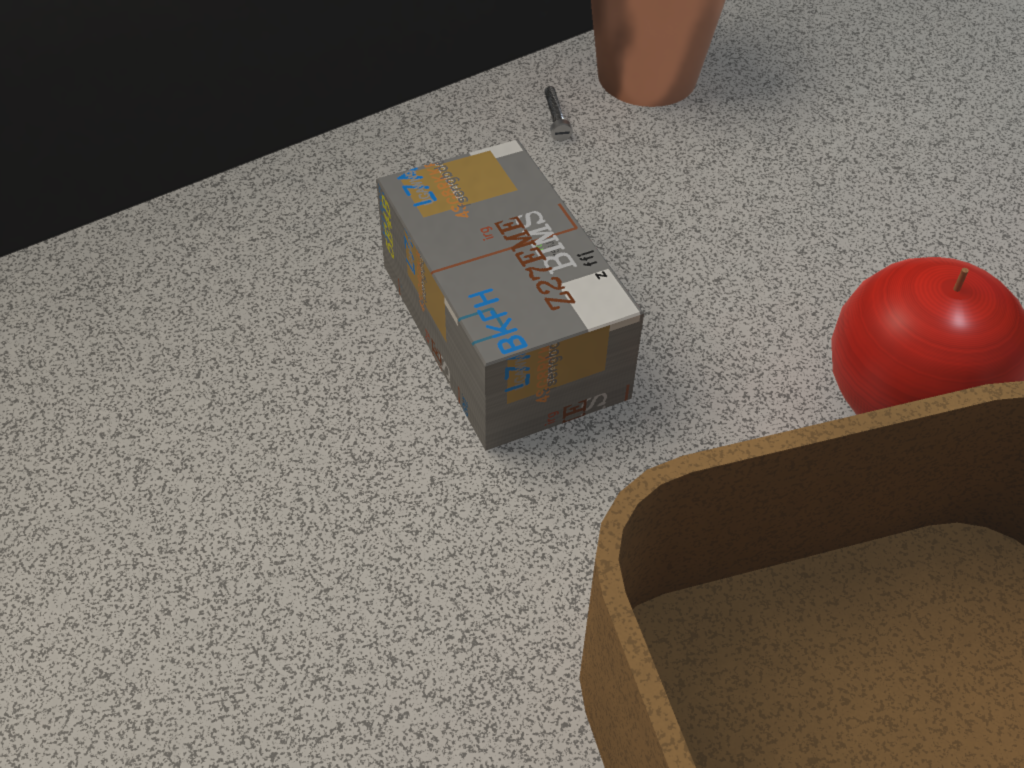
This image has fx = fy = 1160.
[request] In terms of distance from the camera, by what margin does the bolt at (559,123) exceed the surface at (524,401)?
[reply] 13.5 cm
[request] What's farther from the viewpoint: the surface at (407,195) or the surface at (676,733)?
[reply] the surface at (407,195)
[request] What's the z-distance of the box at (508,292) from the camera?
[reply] 45.7 cm
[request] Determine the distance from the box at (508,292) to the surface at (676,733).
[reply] 19.9 cm
